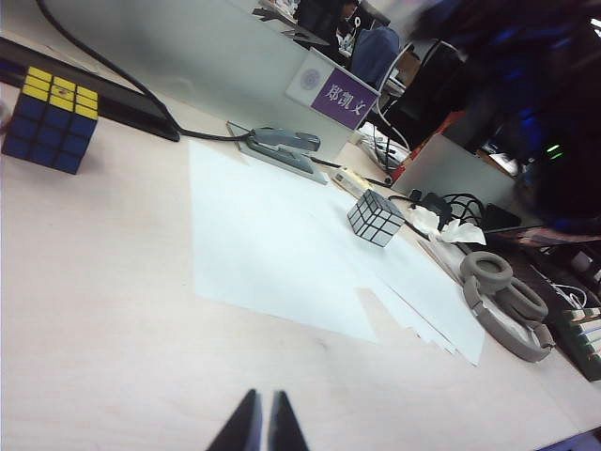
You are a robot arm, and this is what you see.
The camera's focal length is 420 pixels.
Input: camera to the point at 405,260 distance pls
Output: 698 millimetres.
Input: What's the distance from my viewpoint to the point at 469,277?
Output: 753 millimetres.
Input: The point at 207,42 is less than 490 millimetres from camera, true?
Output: No.
